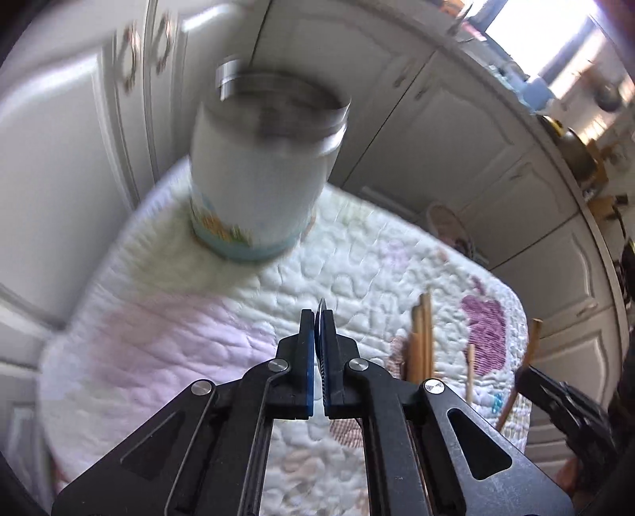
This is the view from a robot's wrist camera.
Input: What depth does the camera see pixel (423, 406) at?
Output: ~0.059 metres
Input: distance camera pixel (339, 397)
Output: ~0.071 metres
Input: Judge whether pixel (306, 321) lies more than 0.2 metres away from the camera.
Output: no
Input: Looking at this photo, what's the depth of pixel (165, 276)?
Output: ~0.162 metres
Input: closest to cam between pixel (166, 94) and pixel (512, 187)?
Output: pixel (166, 94)
Input: Estimate how far from the lens pixel (183, 165) is.
Output: ~0.215 metres
